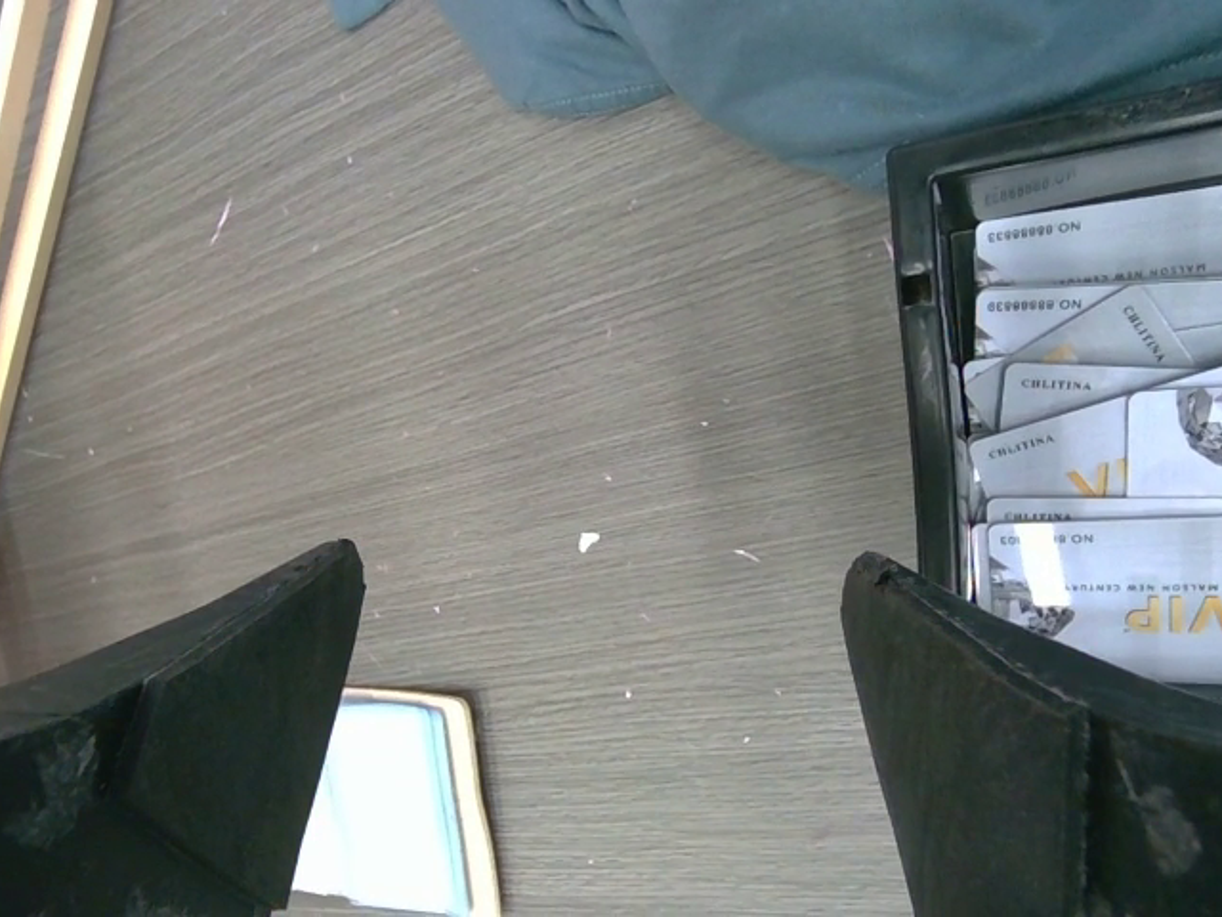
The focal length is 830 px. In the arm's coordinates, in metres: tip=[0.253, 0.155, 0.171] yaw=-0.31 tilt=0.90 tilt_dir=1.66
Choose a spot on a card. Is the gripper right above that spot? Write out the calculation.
Card: pixel (1200, 600)
Spot straight below the gripper: (803, 492)
Gap right in the picture ~ 0.116 m
Gap up in the picture ~ -0.026 m
Picture right, in the arm's axes = (cos(yaw), sin(yaw)) = (cos(-0.31), sin(-0.31)) = (0.952, -0.305)
Picture up, in the arm's axes = (-sin(yaw), cos(yaw)) = (0.305, 0.952)
Move = gap right * picture right + gap up * picture up = 0.116 * (0.952, -0.305) + (-0.026) * (0.305, 0.952) = (0.103, -0.060) m
New position = tip + move = (0.253, 0.155) + (0.103, -0.060) = (0.356, 0.095) m
Length of the move = sqrt(0.103**2 + (-0.060)**2) = 0.119 m
Lined up (within 0.02 m)? 0.119 >= 0.02, so no
